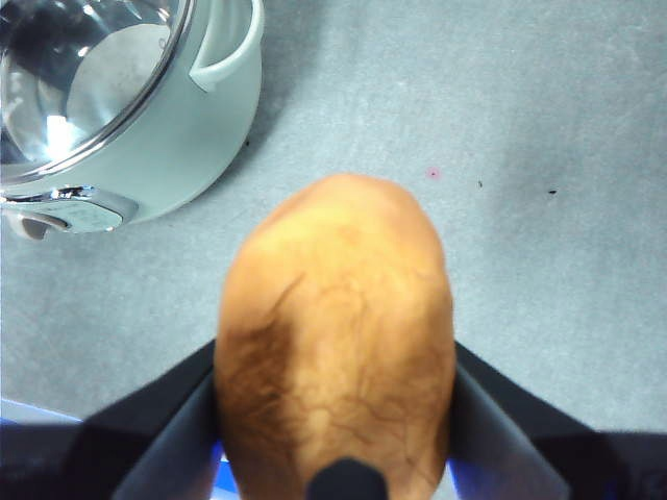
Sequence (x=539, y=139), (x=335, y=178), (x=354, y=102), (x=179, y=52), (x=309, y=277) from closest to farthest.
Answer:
1. (x=309, y=277)
2. (x=335, y=178)
3. (x=179, y=52)
4. (x=539, y=139)
5. (x=354, y=102)

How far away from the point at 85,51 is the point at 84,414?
0.311m

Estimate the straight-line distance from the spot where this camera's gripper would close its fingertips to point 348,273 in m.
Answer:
0.052

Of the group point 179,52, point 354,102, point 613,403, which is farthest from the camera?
point 354,102

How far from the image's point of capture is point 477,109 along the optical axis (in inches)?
14.97

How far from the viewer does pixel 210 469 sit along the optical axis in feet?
0.340

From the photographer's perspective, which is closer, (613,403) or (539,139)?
(613,403)

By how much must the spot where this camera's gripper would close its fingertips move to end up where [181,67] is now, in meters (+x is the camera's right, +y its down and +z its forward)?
(-0.094, -0.133, 0.145)

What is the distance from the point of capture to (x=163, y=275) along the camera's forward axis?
0.403m

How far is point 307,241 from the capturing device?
88 mm

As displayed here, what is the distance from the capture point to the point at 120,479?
2.65 inches

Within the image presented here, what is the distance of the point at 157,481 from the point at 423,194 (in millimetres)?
325

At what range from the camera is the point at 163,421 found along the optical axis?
0.081 meters

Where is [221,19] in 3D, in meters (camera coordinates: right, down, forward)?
(-0.076, -0.145, 0.298)

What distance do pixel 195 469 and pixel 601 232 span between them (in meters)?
0.346

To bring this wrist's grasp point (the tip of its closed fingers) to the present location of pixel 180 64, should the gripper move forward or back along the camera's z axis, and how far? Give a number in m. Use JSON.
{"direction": "forward", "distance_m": 0.144}

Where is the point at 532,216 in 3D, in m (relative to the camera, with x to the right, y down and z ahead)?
(0.146, -0.025, 0.363)

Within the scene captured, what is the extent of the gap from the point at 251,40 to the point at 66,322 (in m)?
0.295

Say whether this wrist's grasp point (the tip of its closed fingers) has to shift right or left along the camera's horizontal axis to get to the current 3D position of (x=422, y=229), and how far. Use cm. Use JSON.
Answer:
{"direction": "right", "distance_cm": 1.8}

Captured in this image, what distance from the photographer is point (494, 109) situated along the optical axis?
1.240 feet

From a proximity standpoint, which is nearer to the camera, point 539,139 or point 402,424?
point 402,424

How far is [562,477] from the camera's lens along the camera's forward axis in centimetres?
7.0

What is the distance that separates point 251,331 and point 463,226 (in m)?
0.306

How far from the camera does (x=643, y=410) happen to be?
334 millimetres

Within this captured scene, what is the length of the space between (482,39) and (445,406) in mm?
366

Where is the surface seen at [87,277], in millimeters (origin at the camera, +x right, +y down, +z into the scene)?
(-223, 25, 414)

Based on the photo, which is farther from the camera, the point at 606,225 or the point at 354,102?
the point at 354,102
